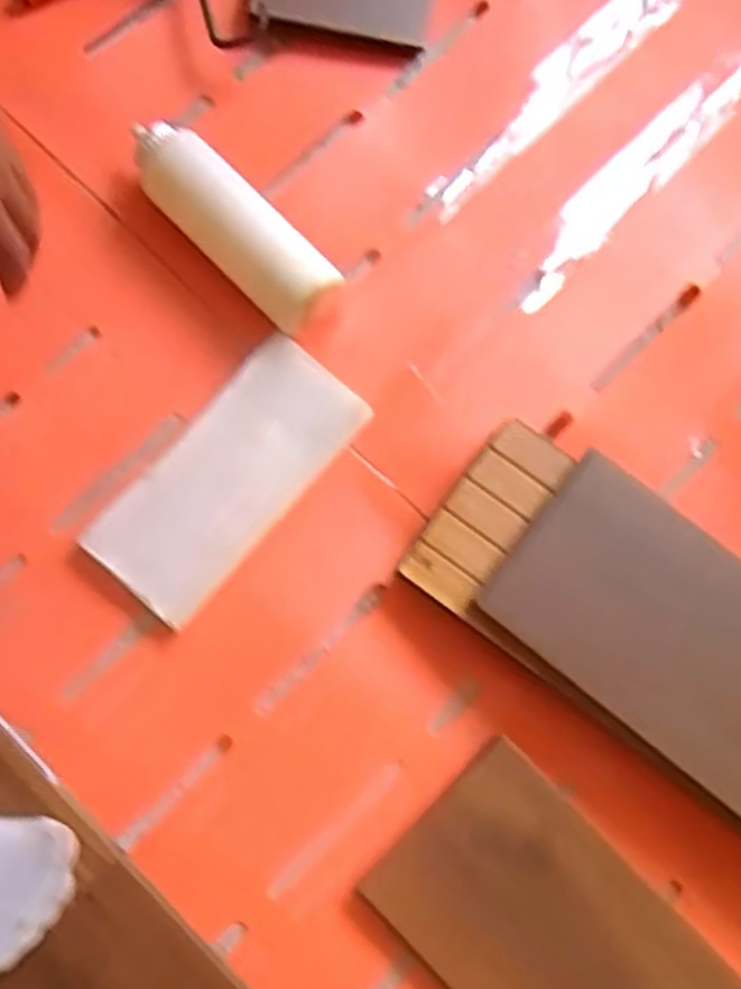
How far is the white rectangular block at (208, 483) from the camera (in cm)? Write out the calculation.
Edges: (330, 372), (129, 592)
Actual span ≈ 22.9 cm
Span in pixels = √((330 - 129)² + (592 - 372)²) = 298 px
Focal length ≈ 870 px
Depth = focal length · actual span / span in pixels = 870 · 22.9 / 298 = 66.9 cm
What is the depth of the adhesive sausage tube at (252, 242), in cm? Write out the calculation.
Edges: (136, 128), (321, 313)
Actual span ≈ 21.3 cm
Span in pixels = √((321 - 136)² + (313 - 128)²) = 262 px
Depth = focal length · actual span / span in pixels = 870 · 21.3 / 262 = 70.7 cm
